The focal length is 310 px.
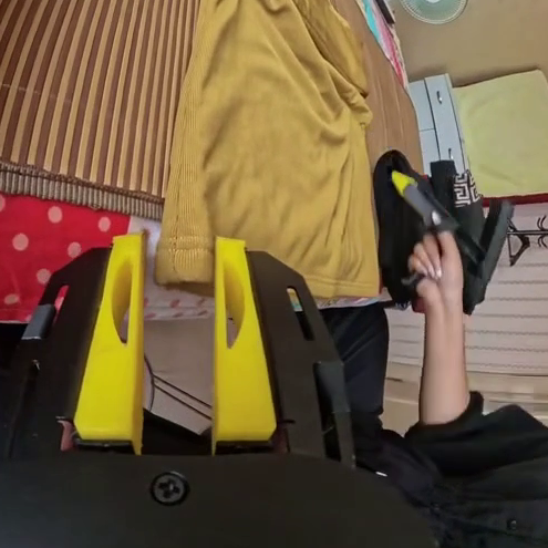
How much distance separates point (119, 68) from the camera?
0.200m

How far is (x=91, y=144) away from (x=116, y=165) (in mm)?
26

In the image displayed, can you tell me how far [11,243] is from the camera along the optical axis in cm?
15.4

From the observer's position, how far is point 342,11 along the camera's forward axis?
903 millimetres

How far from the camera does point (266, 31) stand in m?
0.367

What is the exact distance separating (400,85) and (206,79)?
188.8 centimetres

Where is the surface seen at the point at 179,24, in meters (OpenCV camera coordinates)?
(-0.083, -0.263, 0.254)

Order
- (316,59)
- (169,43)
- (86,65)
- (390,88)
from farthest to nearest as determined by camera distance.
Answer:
1. (390,88)
2. (316,59)
3. (169,43)
4. (86,65)

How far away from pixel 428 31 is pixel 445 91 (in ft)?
2.463

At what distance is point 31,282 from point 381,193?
0.897m

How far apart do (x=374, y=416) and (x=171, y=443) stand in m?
0.653

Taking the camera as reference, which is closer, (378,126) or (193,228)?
(193,228)

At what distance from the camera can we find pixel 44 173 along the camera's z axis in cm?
15.9

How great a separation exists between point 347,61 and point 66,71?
0.750 metres

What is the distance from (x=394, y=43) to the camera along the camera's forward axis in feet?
6.024

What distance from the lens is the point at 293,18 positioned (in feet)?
1.385

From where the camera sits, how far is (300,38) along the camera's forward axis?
0.439 meters

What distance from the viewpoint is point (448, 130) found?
9.592 ft

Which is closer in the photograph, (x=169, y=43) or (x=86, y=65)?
(x=86, y=65)

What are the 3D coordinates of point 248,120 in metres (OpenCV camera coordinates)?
(-0.022, -0.173, 0.328)

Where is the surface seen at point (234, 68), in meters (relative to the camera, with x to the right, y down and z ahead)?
(-0.033, -0.231, 0.305)

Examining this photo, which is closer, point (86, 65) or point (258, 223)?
point (86, 65)

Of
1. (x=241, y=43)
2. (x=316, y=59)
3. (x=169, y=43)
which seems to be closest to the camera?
(x=169, y=43)
